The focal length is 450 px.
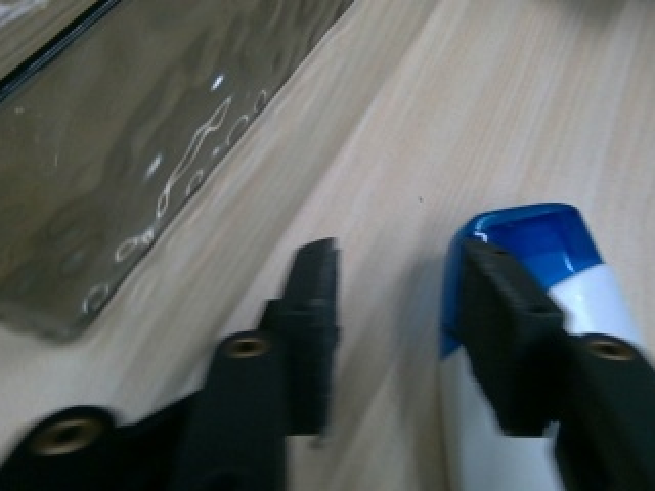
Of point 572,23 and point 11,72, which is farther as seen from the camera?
point 572,23

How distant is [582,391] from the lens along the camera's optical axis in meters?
0.060

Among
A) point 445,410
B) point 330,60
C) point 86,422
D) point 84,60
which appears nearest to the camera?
point 86,422

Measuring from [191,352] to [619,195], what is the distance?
16.8 cm

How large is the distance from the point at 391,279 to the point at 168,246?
0.074 meters

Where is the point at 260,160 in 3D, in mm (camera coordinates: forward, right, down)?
(163, -24, -31)

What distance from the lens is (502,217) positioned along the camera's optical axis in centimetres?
10.8

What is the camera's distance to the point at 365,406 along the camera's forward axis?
132mm

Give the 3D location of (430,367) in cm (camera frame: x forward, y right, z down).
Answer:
(13.8, 3.3, 3.8)

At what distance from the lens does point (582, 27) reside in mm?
204

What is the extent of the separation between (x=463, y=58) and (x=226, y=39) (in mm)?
113

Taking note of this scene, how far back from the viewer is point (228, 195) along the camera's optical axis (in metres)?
0.157

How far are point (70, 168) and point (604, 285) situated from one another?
0.422 ft

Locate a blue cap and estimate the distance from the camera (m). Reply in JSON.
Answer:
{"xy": [539, 240], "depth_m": 0.108}

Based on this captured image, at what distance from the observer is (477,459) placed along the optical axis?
0.306ft

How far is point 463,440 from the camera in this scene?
96 mm

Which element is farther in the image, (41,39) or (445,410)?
(445,410)

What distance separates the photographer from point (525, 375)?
71 millimetres
